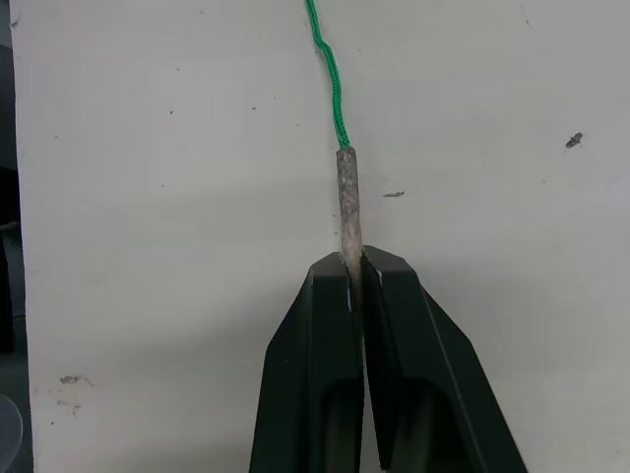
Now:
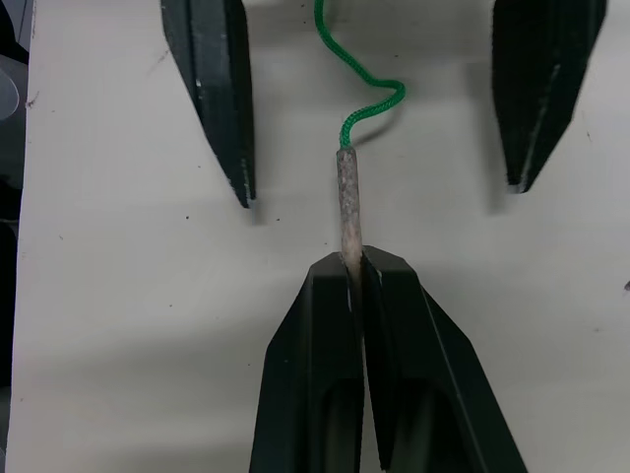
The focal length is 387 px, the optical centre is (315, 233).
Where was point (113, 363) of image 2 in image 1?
[115, 235]
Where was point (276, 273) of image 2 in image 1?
[256, 148]
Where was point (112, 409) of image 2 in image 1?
[118, 272]
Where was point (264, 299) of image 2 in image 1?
[247, 170]
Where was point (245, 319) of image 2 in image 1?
[232, 189]
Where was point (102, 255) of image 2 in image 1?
[97, 148]
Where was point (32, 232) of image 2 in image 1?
[29, 133]
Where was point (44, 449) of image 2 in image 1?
[60, 309]
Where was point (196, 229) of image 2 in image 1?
[181, 119]
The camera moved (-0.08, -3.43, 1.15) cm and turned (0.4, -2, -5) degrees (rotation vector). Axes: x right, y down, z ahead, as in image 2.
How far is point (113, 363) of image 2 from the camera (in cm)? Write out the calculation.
Same point in image 1: (115, 235)
Lens distortion: small
Corrected for the turn = (115, 235) rotated by (-0.4, 2, 5) degrees = (132, 221)
Parallax in y = 221 - 363 = -142 px
Pixels from centre = 221 - 233 = -12 px
Depth = (focal length * move down - pixels from centre * move ahead) / parallax = (387 * (-3.43) - (-12) * 1.15) / (-142) = (-1327.41 - (-13.8)) / (-142) = -1313.61 / (-142) = 9.3 cm
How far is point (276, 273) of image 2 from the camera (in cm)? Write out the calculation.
Same point in image 1: (256, 148)
Lens distortion: small
Corrected for the turn = (256, 148) rotated by (-0.4, 2, 5) degrees = (277, 147)
Parallax in y = 147 - 273 = -126 px
Pixels from centre = 147 - 233 = -86 px
Depth = (focal length * move down - pixels from centre * move ahead) / parallax = (387 * (-3.43) - (-86) * 1.15) / (-126) = (-1327.41 - (-98.9)) / (-126) = -1228.51 / (-126) = 9.8 cm
